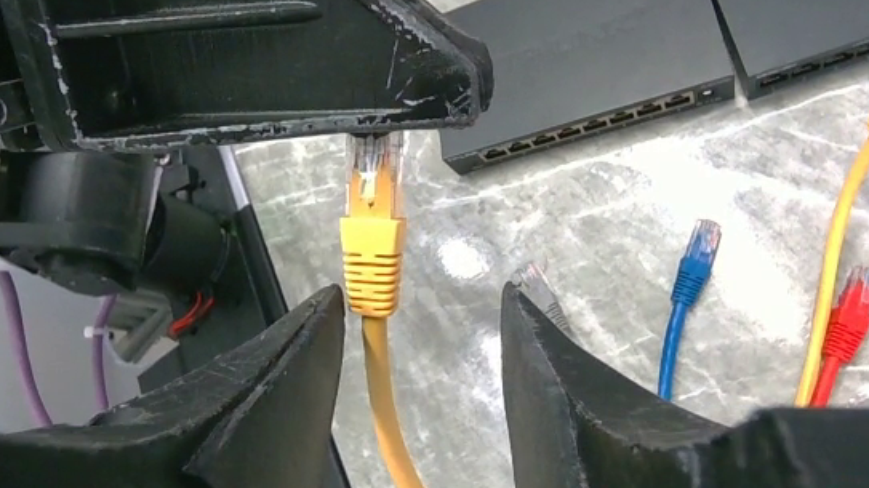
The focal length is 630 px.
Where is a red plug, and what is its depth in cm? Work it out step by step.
Position in the image: (850, 320)
Endpoints: (833, 388), (863, 267)
Apparent span = √((863 - 833)² + (388 - 267)²) = 125 px
Actual span ≈ 5.6 cm
Depth = focal length · actual span / apparent span = 630 · 5.6 / 125 = 28.2 cm
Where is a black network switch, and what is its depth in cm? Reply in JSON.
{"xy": [608, 44], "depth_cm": 33.9}
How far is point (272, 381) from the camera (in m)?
0.089
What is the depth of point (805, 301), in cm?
28.8
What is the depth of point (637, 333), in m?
0.315
